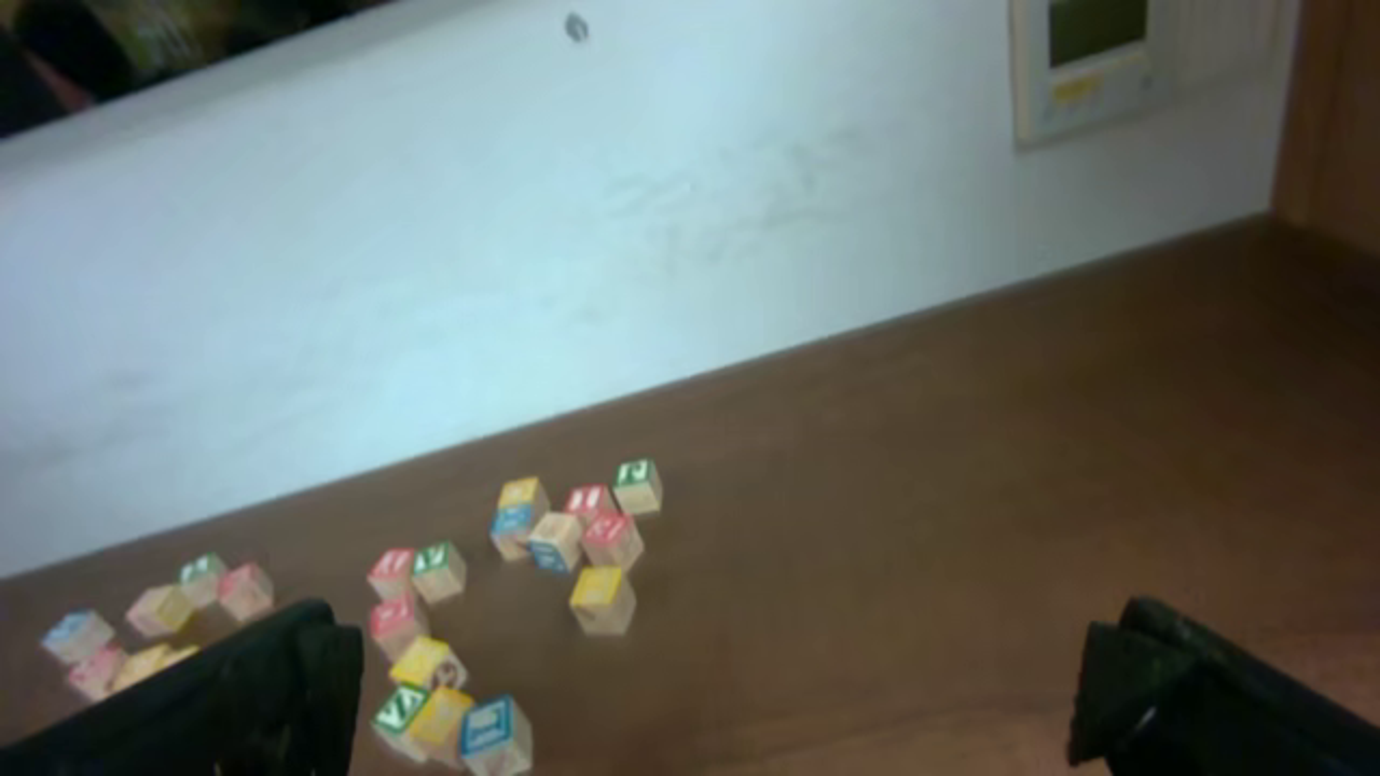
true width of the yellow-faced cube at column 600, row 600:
4 cm
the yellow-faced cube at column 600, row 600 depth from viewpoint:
46 cm
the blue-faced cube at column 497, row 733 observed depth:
39 cm
